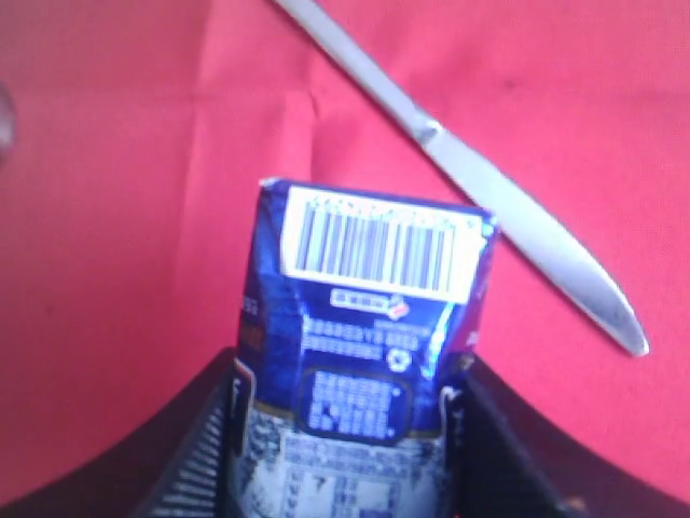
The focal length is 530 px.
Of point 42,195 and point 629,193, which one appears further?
point 42,195

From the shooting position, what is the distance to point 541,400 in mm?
182

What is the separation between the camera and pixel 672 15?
19.6 centimetres

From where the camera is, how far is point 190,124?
0.750ft

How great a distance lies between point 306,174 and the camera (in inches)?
8.41

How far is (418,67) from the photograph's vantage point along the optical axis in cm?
21.3

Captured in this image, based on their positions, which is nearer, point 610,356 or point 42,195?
point 610,356

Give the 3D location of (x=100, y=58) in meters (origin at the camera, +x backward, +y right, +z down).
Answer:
(-0.244, -0.110, -0.081)

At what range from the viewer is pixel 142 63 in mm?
239

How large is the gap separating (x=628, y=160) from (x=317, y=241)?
14.9 centimetres

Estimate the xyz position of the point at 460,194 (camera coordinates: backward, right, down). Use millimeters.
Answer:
(-200, 45, -16)

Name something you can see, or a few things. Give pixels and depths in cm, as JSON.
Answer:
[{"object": "carton", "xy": [367, 325], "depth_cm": 8.6}, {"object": "creased cloth", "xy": [109, 215], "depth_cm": 22.9}, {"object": "knife", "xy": [474, 182], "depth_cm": 19.8}]

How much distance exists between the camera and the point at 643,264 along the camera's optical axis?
0.602 ft

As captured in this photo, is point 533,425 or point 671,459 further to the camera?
point 671,459

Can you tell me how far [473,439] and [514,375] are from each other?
0.11m

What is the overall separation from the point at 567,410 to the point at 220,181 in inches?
6.12

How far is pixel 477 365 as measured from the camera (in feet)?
0.34

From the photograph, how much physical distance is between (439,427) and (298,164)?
5.71 inches
